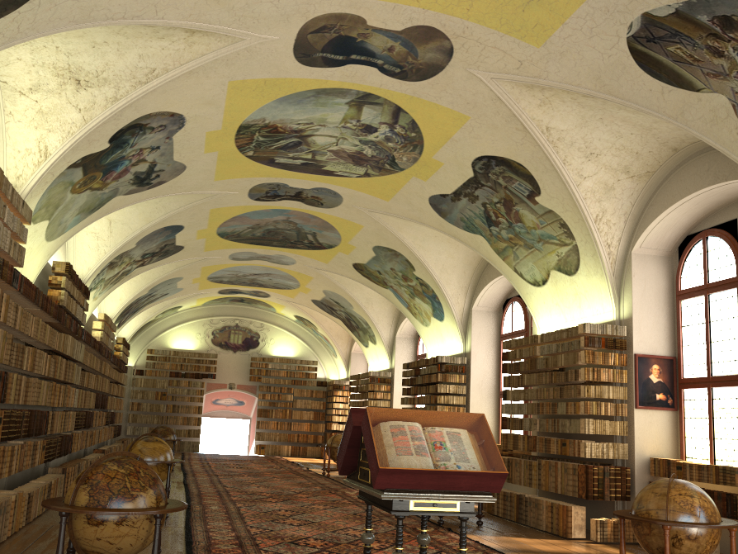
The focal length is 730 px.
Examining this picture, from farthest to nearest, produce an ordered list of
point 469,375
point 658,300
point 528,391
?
1. point 469,375
2. point 528,391
3. point 658,300

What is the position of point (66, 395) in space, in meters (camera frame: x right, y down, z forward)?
(-6.92, 2.70, 16.54)

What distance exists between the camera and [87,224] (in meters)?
15.5

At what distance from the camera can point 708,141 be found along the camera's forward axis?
10.3 m

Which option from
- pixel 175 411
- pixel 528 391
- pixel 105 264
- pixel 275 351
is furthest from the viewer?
pixel 275 351

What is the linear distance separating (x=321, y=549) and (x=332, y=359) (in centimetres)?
2792

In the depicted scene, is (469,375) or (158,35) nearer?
(158,35)

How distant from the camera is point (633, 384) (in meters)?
13.5

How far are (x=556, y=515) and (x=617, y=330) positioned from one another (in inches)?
139

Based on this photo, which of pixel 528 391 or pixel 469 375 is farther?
pixel 469 375

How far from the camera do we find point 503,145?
13423 millimetres

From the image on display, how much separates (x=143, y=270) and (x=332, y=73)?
13436 mm

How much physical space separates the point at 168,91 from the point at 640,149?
793cm

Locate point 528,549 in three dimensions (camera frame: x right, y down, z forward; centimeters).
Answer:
(250, 427, 1145)

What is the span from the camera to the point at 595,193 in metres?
13.4

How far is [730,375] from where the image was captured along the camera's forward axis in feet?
40.4

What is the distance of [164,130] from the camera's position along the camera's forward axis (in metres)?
13.1

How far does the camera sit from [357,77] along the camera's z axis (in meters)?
12.3

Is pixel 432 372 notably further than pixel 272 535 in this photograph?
Yes

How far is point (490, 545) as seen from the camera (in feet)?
38.2

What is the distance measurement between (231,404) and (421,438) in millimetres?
32605

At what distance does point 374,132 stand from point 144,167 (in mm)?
4602

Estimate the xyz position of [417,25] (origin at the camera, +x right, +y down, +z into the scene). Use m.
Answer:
(0.69, -3.62, 10.62)
